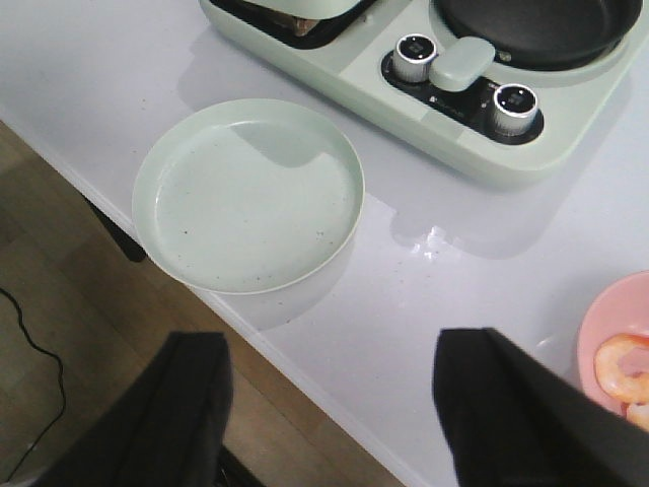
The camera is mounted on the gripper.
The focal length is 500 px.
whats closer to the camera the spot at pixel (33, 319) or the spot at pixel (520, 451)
spot at pixel (520, 451)
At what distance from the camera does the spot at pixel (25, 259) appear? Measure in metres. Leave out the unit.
1.31
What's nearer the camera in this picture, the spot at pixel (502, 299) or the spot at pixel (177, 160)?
spot at pixel (502, 299)
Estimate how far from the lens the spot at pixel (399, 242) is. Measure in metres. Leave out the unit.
0.40
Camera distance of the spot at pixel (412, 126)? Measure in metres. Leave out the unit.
0.39
